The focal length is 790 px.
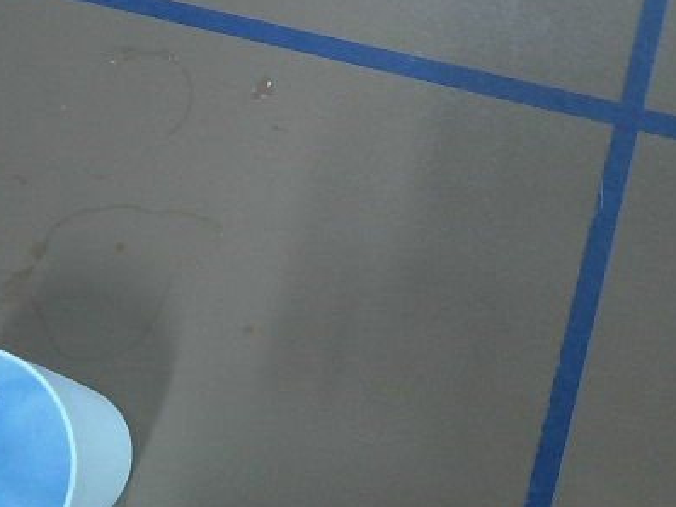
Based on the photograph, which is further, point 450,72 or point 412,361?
point 450,72

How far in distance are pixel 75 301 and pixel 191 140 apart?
8.5 cm

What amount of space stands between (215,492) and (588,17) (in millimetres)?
253

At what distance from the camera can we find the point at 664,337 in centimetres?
31.1

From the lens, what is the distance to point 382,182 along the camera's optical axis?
333 mm

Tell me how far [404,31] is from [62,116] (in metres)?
0.157

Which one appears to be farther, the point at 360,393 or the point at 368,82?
the point at 368,82

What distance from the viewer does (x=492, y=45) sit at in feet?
1.115

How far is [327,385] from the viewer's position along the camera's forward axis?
0.318 m

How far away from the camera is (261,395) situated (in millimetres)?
320

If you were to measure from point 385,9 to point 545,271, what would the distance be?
0.441 ft

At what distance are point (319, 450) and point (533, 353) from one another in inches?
3.70

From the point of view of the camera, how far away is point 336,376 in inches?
12.55

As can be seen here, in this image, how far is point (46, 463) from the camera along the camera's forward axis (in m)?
0.312

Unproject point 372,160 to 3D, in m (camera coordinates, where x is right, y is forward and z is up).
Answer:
(0.014, 0.335, 0.040)

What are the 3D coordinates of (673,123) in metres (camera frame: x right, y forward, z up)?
(0.139, 0.327, 0.054)

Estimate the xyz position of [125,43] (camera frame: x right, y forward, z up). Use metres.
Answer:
(-0.096, 0.355, 0.095)

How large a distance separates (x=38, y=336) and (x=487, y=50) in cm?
22.8

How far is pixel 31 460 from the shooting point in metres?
0.312

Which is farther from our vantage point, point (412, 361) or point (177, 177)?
point (177, 177)

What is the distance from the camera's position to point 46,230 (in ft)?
1.120
